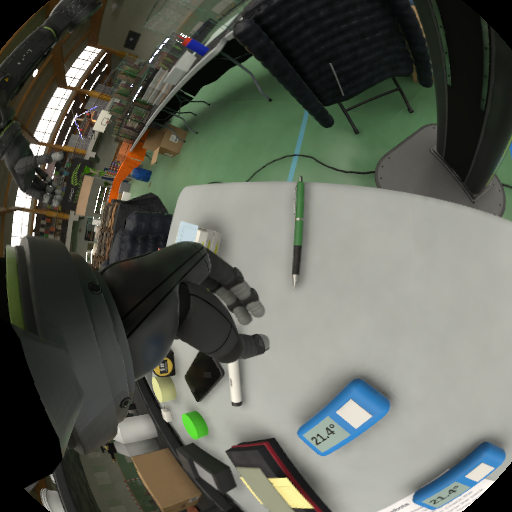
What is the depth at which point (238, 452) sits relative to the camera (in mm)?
200

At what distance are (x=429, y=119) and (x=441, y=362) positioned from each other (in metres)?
1.18

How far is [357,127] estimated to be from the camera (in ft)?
2.85

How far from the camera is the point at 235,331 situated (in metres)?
0.09

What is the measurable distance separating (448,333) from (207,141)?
2582mm

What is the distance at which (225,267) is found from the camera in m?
0.13

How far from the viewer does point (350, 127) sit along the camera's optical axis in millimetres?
900

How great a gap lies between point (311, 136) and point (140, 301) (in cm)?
136.0

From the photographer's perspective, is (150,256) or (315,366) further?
(315,366)

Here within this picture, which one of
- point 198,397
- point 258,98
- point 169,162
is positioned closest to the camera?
point 198,397

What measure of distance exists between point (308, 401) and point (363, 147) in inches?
44.59

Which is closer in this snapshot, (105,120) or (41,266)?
(41,266)

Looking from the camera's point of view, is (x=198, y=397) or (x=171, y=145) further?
(x=171, y=145)

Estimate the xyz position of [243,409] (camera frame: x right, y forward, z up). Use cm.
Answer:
(-2.1, 25.7, -25.2)

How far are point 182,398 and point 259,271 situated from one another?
1.396 ft

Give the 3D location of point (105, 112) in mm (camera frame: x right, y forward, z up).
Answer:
(-11123, 8822, 10606)

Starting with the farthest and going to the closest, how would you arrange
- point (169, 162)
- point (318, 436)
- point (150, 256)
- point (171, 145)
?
point (169, 162) > point (171, 145) > point (318, 436) > point (150, 256)

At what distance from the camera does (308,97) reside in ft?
2.05

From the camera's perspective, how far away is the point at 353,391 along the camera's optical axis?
139mm

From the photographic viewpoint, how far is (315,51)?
17.13 inches

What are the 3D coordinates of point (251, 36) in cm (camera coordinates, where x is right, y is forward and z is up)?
(-1.5, 36.0, 72.1)

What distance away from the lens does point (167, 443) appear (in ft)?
1.28

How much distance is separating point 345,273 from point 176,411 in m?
0.60
